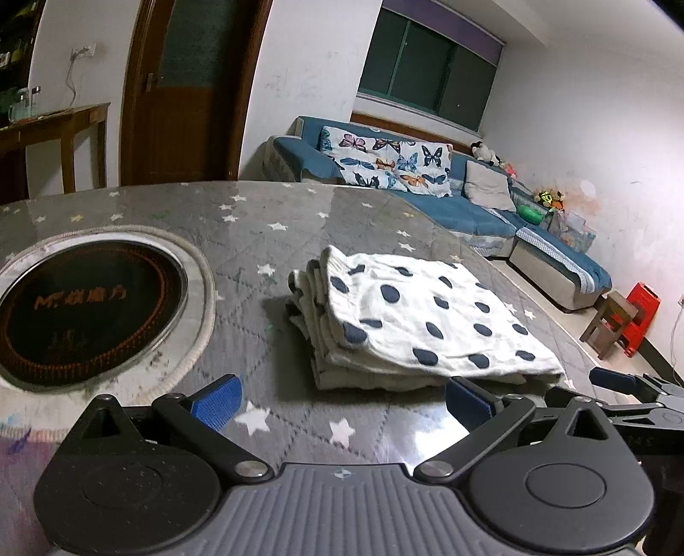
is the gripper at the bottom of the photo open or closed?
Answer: the gripper is open, with a gap between its fingers.
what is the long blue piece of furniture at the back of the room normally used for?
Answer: it's a sofa, used for sitting or lounging on.
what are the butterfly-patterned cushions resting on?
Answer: the blue sofa
Compute the depth of the round black cooktop at (86, 308) in camera coordinates. Answer in m.
Answer: About 0.23m
What's the distance between point (593, 171) and the grey star-patterned table at (299, 223)? Answer in m.
Answer: About 3.09m
